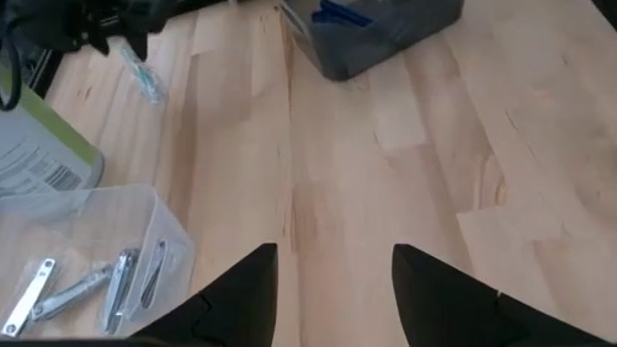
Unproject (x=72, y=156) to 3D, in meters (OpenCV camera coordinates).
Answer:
(-0.255, -0.018, 0.425)

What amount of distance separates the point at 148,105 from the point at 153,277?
0.251 m

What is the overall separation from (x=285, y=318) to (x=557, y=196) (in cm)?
23.6

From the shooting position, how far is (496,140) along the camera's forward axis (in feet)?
1.177

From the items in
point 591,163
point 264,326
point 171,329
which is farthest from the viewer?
point 591,163

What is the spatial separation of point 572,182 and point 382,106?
0.182 metres

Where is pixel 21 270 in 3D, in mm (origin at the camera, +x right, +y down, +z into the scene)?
(-307, 103, 411)

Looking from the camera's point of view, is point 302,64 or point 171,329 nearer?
point 171,329

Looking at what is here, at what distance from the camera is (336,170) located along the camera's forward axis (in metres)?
0.384

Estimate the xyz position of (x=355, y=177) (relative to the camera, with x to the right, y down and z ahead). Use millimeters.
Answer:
(43, 4, 374)

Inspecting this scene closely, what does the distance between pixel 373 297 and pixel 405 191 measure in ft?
0.326

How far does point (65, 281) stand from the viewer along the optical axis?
0.389 metres

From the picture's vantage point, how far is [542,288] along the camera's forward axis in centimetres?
27.9

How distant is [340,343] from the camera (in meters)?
0.291

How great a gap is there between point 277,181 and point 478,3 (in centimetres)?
31.5

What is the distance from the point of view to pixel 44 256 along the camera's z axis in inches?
16.31

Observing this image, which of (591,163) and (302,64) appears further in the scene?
(302,64)

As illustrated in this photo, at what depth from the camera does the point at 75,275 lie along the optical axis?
1.279 feet

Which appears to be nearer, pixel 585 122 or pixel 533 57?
pixel 585 122

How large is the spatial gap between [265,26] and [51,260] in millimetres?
388

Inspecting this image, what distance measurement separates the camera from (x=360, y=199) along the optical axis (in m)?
0.359

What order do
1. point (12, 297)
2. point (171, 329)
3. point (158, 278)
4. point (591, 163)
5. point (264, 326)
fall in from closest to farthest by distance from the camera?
point (171, 329) < point (264, 326) < point (591, 163) < point (158, 278) < point (12, 297)

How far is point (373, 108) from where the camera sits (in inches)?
16.42
